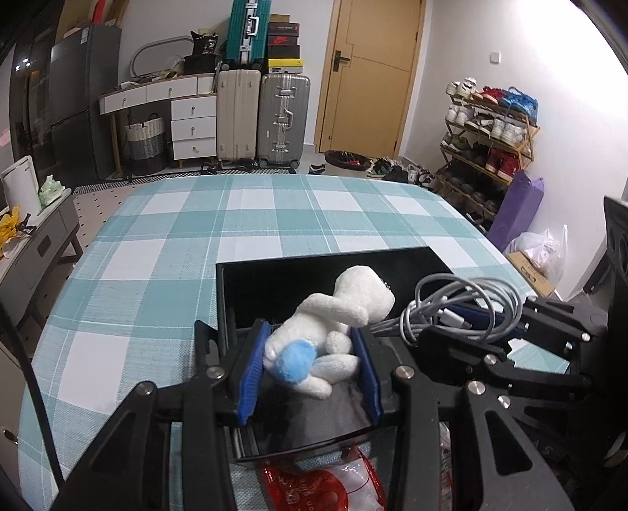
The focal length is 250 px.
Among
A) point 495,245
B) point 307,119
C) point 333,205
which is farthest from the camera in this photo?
point 307,119

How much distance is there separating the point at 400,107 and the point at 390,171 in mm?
913

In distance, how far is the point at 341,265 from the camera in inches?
6.97

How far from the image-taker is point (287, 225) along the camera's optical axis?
1.112 ft

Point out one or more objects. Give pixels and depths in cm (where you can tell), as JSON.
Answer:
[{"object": "white plush toy", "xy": [337, 320], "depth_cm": 11.1}, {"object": "cable", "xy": [465, 308]}, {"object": "black open box", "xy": [273, 284], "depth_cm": 16.9}]

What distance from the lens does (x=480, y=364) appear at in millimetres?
95

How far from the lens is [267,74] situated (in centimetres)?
136.9

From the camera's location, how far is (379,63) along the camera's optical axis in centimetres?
175.6

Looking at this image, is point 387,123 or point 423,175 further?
point 387,123

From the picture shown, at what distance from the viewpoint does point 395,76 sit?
1.86 meters

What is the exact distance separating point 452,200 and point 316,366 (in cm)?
187.4

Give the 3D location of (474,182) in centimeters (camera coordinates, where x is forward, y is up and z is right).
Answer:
(136.1, 50.1, 108.2)

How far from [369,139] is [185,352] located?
8.411 feet

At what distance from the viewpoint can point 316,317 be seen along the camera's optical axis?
0.11m

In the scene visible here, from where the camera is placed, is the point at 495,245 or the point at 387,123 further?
the point at 387,123

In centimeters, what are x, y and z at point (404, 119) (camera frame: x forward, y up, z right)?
(217.4, 142.3, 94.8)

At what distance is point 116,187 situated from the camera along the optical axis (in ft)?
4.48

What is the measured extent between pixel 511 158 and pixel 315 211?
1.37m
